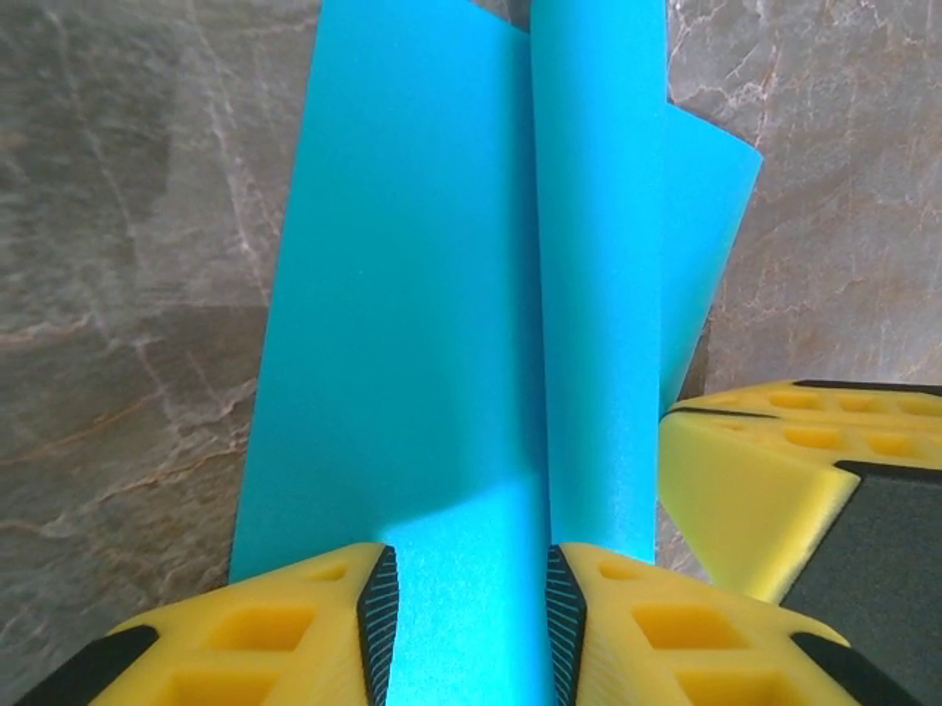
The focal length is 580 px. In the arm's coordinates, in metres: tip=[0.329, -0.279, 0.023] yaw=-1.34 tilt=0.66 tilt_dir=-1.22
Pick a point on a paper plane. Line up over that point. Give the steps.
Paper plane: pixel (414, 294)
Spot straight below the gripper: (445, 545)
Offset right in the picture ~ -0.002 m
Offset up in the picture ~ 0.044 m
Picture right, in the arm's axes = (cos(yaw), sin(yaw)) = (cos(-1.34), sin(-1.34)) = (0.229, -0.973)
Picture up, in the arm's axes = (-sin(yaw), cos(yaw)) = (0.973, 0.229)
Move = offset right * picture right + offset up * picture up = -0.002 * (0.229, -0.973) + 0.044 * (0.973, 0.229) = (0.042, 0.012) m
New position = tip + move = (0.329, -0.279) + (0.042, 0.012) = (0.371, -0.267) m
Length of the move = sqrt(0.042**2 + 0.012**2) = 0.044 m
Lined up to begin with (within 0.02 m)? 0.044 >= 0.02, so no
